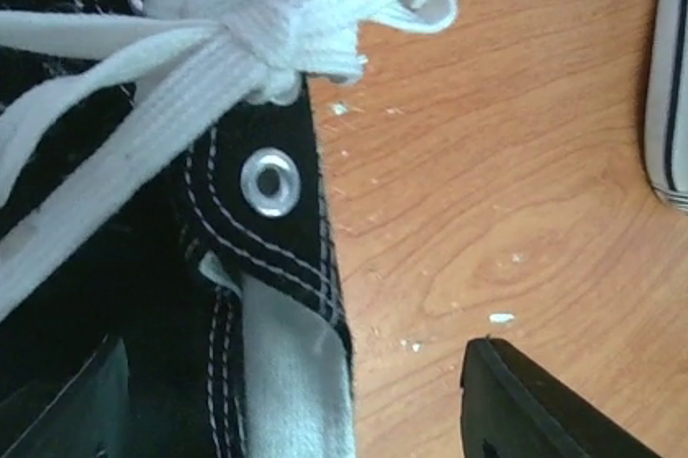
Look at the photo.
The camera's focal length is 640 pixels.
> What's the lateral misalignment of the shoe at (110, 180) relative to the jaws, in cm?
left: 2.5
